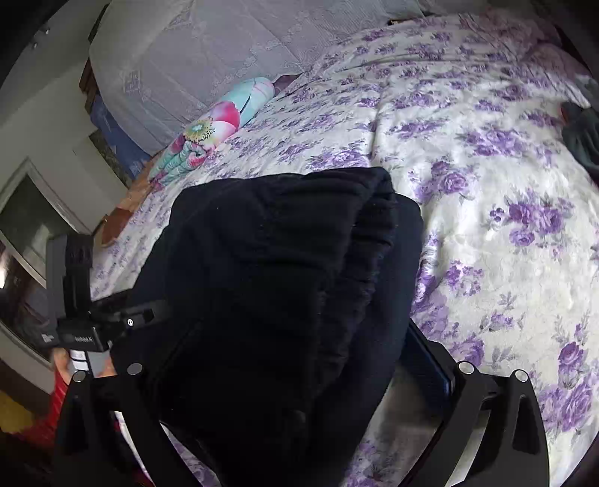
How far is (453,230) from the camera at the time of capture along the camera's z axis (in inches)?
4.40

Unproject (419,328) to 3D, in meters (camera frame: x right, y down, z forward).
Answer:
(0.055, 0.034, 0.093)

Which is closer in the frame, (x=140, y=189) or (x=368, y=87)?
(x=368, y=87)

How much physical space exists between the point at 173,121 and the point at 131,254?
2.733ft

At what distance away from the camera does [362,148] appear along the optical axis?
0.707ft

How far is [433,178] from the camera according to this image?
0.141m

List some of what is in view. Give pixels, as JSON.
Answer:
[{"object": "lace-covered headboard", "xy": [195, 56]}]

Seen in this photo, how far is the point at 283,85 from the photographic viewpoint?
67.6 cm

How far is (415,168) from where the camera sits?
157 mm

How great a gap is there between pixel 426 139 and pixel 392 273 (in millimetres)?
161

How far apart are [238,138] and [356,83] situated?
0.330 m

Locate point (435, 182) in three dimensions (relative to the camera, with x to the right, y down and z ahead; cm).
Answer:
(9.5, -5.2, 13.8)

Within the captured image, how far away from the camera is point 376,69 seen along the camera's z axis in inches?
14.88

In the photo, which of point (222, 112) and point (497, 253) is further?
point (222, 112)

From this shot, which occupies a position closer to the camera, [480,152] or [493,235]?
[493,235]

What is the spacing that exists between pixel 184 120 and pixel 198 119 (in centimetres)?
52.1

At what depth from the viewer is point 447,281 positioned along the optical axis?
0.323 ft

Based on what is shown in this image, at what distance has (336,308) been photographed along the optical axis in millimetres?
82
